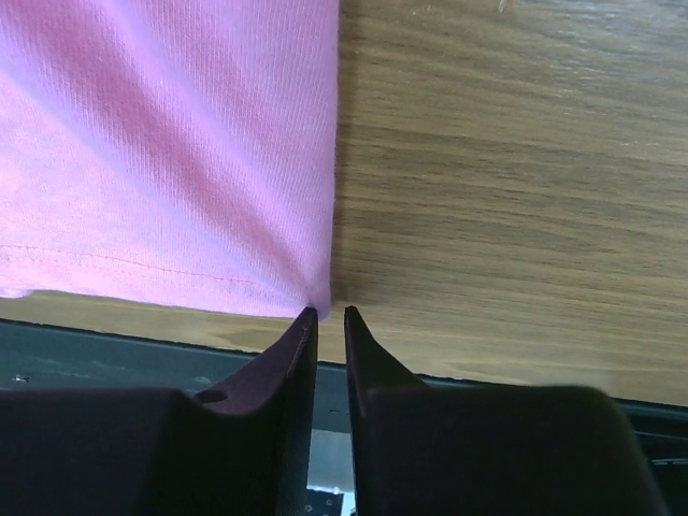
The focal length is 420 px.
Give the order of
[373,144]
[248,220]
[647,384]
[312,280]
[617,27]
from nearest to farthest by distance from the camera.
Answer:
[617,27]
[373,144]
[248,220]
[312,280]
[647,384]

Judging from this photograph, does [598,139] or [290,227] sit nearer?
[598,139]

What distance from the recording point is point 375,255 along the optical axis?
0.13m

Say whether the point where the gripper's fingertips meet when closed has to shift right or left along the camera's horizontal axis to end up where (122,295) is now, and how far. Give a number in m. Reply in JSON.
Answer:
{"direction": "left", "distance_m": 0.073}

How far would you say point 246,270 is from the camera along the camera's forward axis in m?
0.13

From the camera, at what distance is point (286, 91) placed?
0.08m

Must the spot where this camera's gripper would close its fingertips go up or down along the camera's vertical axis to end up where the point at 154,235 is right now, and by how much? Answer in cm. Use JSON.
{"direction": "up", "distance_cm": 2.7}

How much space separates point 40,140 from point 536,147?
4.43 inches

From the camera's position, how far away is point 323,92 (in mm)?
82

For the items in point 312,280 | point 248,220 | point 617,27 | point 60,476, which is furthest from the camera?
point 312,280

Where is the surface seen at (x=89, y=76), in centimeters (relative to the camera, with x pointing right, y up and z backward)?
(-5.1, 3.6, -8.2)

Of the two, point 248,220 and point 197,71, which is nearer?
point 197,71

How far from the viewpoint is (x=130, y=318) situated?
0.19 meters

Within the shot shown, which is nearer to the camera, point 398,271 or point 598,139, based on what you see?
point 598,139

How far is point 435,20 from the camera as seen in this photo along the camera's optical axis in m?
0.07

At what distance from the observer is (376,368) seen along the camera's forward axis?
3.56 inches

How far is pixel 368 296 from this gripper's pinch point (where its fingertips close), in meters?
0.01

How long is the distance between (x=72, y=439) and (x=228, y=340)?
0.17 m

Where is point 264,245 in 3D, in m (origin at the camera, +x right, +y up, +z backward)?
(-0.024, 0.004, -0.124)

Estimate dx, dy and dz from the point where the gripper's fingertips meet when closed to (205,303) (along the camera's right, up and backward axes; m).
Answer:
(-0.045, 0.004, -0.005)

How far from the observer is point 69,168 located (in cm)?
10.4

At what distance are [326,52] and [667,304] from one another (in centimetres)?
13.3

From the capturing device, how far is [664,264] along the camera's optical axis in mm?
118

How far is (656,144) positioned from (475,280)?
61 mm

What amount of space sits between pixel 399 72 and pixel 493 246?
0.06 metres

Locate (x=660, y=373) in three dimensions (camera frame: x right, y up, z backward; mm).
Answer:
(135, -49, -180)

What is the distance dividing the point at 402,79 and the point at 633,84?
4.2 cm
